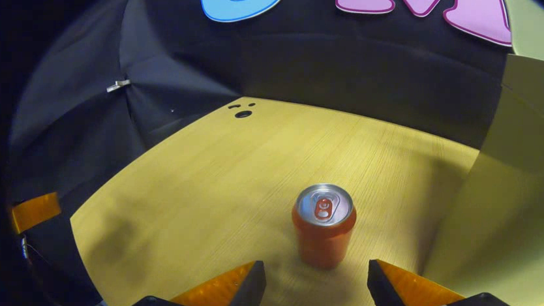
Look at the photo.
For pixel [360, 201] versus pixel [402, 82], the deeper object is pixel [402, 82].
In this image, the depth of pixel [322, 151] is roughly 43.0 centimetres.
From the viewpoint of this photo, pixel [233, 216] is 31.8 centimetres away.
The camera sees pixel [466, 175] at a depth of 29.7 centimetres.
